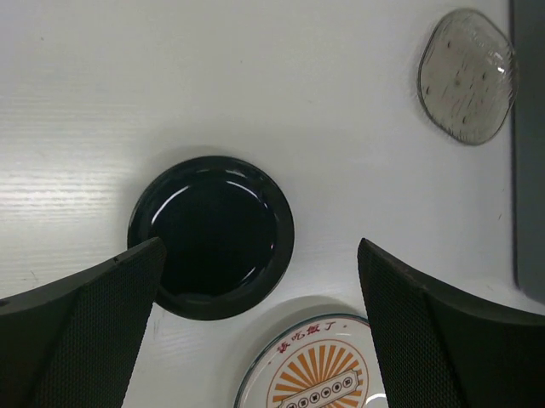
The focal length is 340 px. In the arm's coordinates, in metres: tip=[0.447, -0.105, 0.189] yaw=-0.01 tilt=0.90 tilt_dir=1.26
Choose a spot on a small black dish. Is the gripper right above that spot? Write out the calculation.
Small black dish: pixel (218, 212)
Where the gripper would land: (204, 219)
Offset right in the picture ≈ 0.013 m
Offset up in the picture ≈ 0.006 m
Picture right, in the arm's axes = (cos(yaw), sin(yaw)) = (cos(-0.01), sin(-0.01)) = (1.000, -0.010)
Picture up, in the arm's axes = (-sin(yaw), cos(yaw)) = (0.010, 1.000)
Move = offset right × picture right + offset up × picture up = 0.013 × (1.000, -0.010) + 0.006 × (0.010, 1.000) = (0.013, 0.006) m
Goal = tip + move = (0.447, -0.105) + (0.013, 0.006) = (0.460, -0.099) m
Length of the move = √(0.013² + 0.006²) = 0.014 m
Lined up (within 0.02 m)? 0.014 < 0.02, so yes
